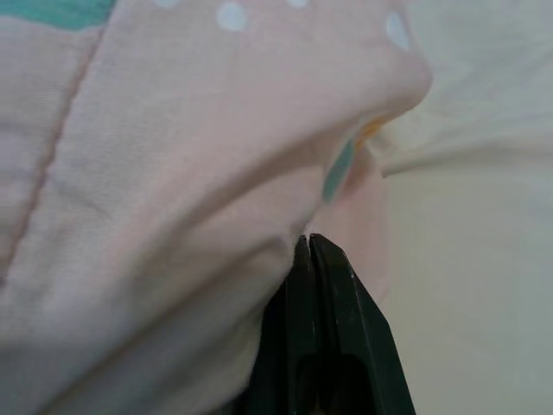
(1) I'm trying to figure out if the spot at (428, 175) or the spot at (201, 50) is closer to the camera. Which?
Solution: spot at (201, 50)
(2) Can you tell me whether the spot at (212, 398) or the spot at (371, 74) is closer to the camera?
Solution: spot at (212, 398)
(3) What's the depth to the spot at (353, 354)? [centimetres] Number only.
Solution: 6.2
